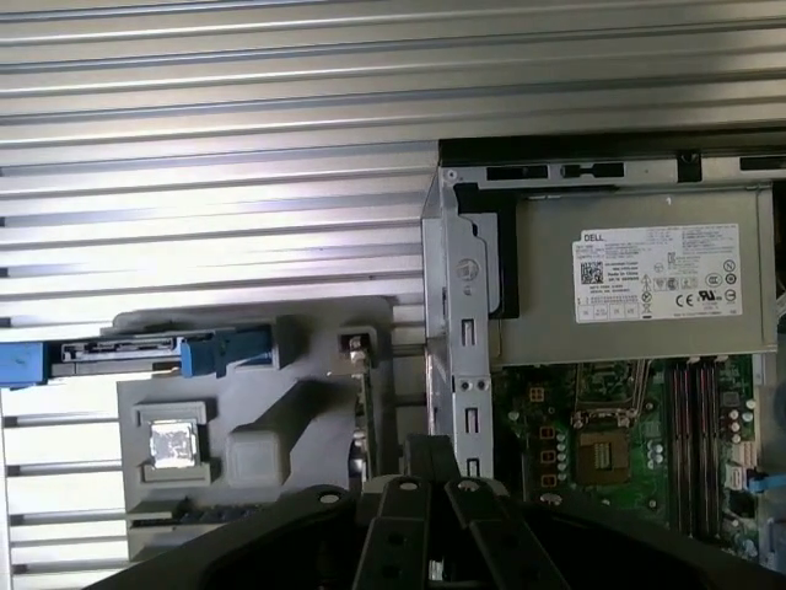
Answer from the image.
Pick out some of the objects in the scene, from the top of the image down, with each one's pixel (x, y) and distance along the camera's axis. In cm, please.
1. blue black plastic bracket: [209, 354], 22.9 cm
2. green circuit board: [666, 443], 36.6 cm
3. silver CPU chip: [173, 444], 36.3 cm

